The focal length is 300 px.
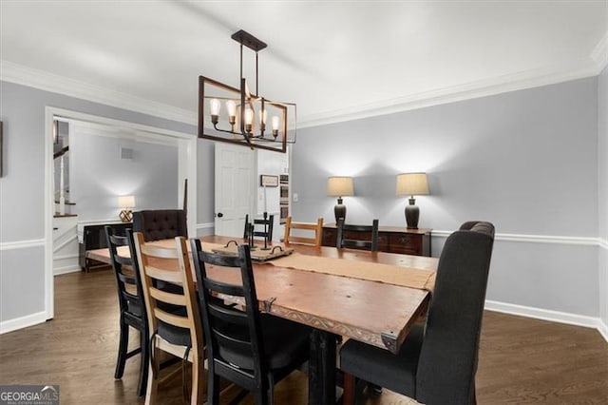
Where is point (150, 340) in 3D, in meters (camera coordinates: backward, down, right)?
(-1.72, 0.79, -0.88)

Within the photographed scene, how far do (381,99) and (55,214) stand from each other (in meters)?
5.28

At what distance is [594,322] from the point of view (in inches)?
110

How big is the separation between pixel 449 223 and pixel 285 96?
8.16 feet

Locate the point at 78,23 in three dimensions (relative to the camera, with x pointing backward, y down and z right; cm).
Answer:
(-213, -127, -160)

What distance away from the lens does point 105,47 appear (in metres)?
2.46

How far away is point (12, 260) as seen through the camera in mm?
2854

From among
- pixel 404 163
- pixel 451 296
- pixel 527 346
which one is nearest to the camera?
pixel 451 296

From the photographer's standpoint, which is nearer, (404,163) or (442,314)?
(442,314)

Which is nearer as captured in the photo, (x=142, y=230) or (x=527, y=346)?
(x=527, y=346)

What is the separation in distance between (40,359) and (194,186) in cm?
263

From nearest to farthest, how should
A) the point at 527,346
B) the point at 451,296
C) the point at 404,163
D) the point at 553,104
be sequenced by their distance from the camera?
the point at 451,296 < the point at 527,346 < the point at 553,104 < the point at 404,163

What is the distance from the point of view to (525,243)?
3105 mm

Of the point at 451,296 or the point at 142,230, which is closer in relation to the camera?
the point at 451,296

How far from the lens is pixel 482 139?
328 centimetres

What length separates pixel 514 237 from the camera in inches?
124

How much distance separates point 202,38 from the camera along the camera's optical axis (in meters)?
2.33

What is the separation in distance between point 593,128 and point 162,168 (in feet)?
21.1

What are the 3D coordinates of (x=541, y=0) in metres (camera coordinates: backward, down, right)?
(-1.89, -1.27, 1.49)

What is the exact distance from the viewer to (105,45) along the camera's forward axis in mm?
2430

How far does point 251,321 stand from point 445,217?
2.96 meters

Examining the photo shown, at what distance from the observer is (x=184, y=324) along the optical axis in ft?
4.97

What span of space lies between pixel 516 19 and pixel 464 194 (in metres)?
1.80
